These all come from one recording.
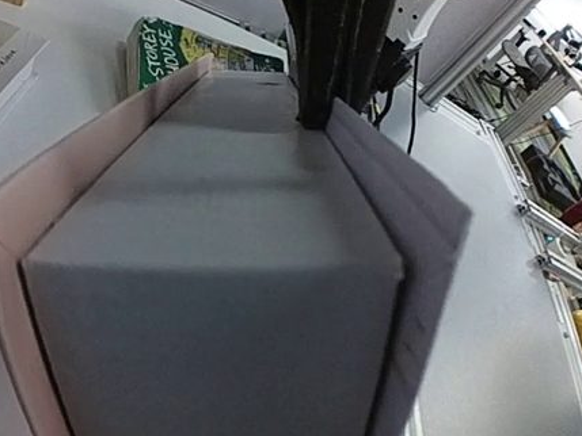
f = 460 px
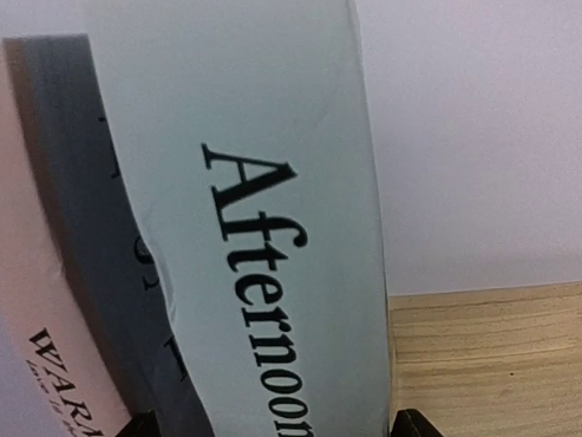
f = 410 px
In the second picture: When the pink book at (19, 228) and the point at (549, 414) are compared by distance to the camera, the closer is the pink book at (19, 228).
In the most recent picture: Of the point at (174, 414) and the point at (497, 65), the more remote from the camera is the point at (497, 65).
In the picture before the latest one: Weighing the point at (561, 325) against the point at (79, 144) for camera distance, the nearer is the point at (79, 144).
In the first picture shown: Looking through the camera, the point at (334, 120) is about 9.4 cm away.
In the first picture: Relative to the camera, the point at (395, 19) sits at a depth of 47.9 cm.
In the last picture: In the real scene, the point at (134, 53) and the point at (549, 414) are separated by 26.9 cm, point to point.
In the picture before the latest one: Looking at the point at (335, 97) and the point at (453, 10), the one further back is the point at (453, 10).
